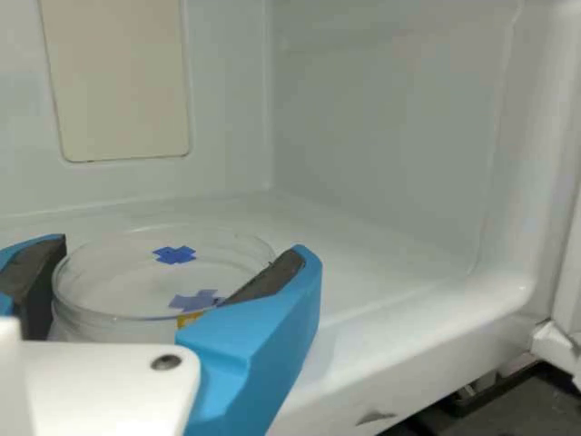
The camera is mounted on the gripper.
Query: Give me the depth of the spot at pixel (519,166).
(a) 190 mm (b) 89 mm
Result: a
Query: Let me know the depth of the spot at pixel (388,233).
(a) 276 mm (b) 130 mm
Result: a
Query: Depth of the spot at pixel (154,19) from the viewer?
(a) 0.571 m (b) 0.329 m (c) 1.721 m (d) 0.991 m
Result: b
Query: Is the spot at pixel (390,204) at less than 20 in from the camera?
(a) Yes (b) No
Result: a
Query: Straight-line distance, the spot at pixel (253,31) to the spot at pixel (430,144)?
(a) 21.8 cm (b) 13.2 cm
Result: a
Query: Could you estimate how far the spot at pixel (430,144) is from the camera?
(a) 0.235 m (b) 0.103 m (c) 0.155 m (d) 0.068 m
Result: a
